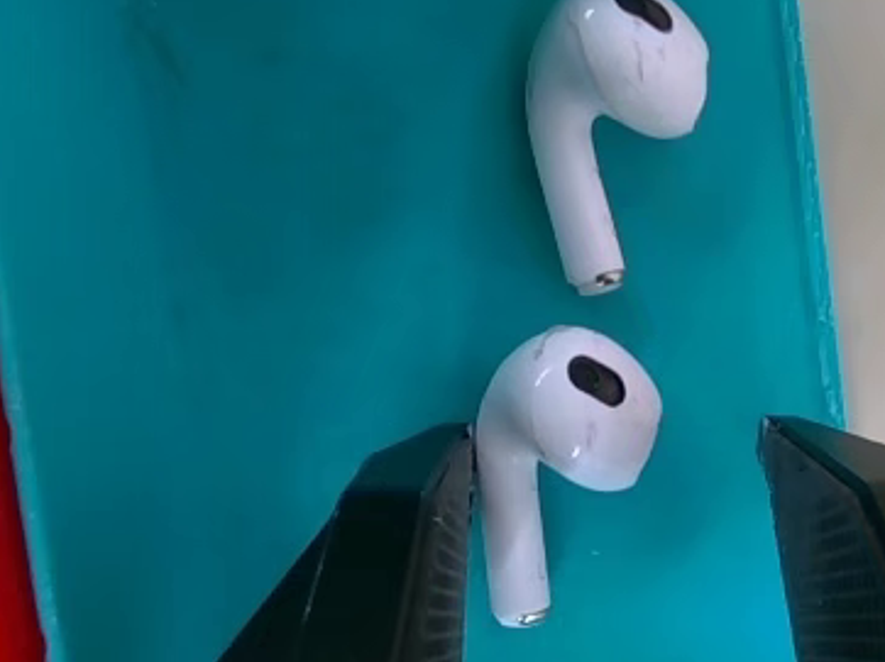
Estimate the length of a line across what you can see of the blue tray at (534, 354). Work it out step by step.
True span ≈ 9.4 cm
Endpoints: (11, 413), (829, 322)
Span in the image = √((829 - 11)² + (413 - 322)²) = 823 px
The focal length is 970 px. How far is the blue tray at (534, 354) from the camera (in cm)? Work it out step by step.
Depth = focal length · true span / span in the image = 970 · 9.4 / 823 = 11.1 cm
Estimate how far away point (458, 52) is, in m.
0.120
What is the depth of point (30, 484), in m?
0.082
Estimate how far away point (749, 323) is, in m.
0.125
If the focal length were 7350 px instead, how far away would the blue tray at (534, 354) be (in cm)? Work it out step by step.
Depth = focal length · true span / span in the image = 7350 · 9.4 / 823 = 83.9 cm
